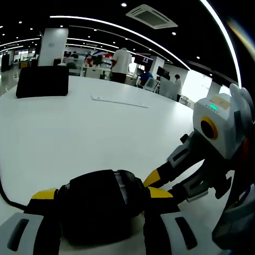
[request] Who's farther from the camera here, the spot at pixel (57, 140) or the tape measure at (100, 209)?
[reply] The spot at pixel (57, 140)
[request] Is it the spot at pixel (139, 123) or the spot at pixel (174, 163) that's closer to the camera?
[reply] The spot at pixel (174, 163)
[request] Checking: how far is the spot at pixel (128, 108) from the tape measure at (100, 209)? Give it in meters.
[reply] 0.434 m
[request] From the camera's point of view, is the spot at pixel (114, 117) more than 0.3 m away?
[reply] Yes
